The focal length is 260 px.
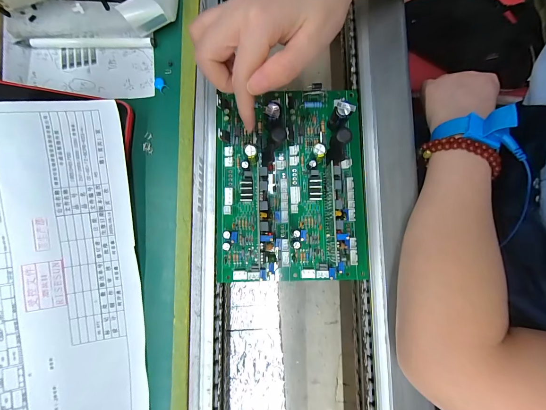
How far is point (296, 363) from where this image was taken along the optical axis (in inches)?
12.76

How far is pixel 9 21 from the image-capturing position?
0.785 ft

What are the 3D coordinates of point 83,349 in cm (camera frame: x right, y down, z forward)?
(-15.4, 11.7, 21.5)

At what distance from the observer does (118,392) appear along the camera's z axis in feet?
0.708

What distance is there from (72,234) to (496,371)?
1.003ft

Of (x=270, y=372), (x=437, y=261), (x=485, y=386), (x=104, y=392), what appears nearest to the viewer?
(x=485, y=386)

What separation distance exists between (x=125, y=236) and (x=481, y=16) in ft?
2.269

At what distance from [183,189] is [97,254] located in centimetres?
8.8

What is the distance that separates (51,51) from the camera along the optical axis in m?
0.249

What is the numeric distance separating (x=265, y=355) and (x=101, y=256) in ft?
0.708

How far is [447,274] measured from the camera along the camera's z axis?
185mm

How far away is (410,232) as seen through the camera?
217 mm

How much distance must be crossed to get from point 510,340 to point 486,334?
14mm

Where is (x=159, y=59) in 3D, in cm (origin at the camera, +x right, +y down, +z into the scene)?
(-10.5, -13.5, 24.6)

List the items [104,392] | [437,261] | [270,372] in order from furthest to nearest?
[270,372]
[104,392]
[437,261]

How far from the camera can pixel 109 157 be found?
0.727ft

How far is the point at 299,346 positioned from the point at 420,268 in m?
0.199

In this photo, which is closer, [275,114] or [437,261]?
[437,261]

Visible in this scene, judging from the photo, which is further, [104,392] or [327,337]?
[327,337]

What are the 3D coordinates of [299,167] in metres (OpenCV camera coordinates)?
(0.024, -0.035, 0.248)

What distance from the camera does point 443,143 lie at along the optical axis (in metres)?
0.231

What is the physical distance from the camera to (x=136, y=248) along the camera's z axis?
0.733ft

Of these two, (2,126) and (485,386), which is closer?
(485,386)
